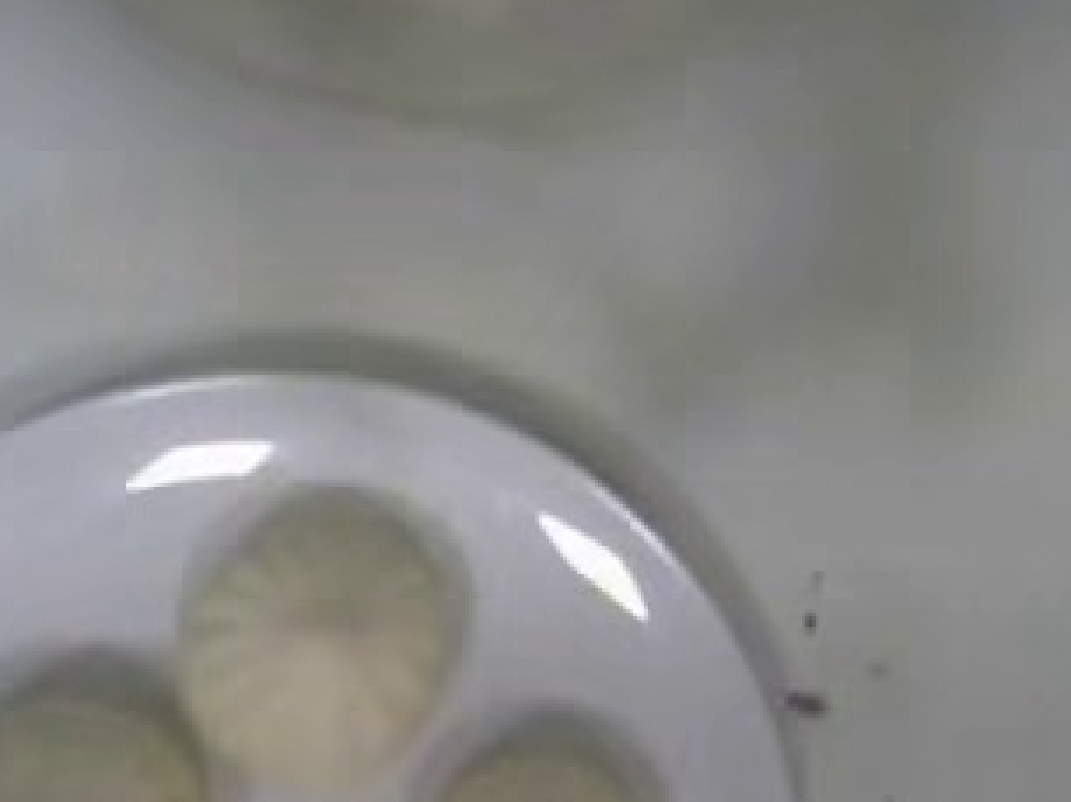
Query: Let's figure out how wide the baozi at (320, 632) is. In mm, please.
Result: 78 mm
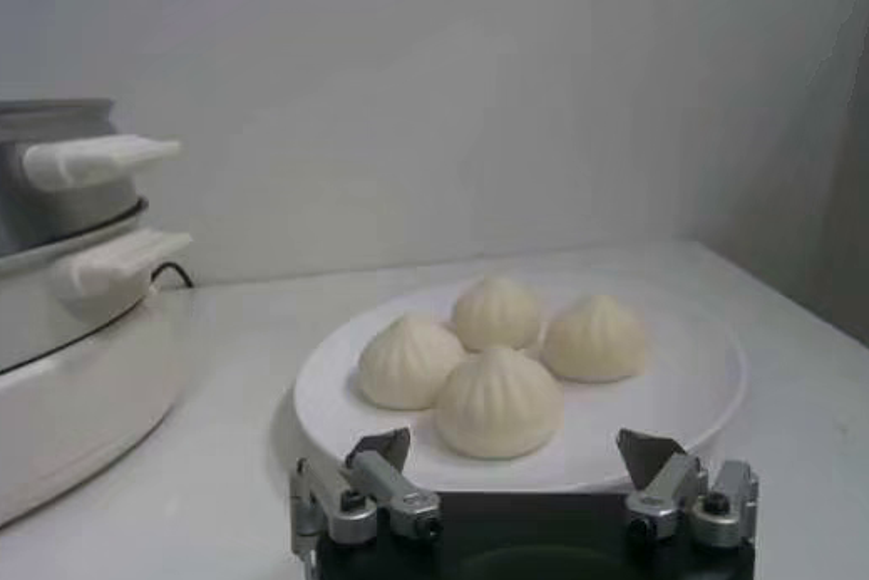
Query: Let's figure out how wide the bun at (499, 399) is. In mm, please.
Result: 72 mm
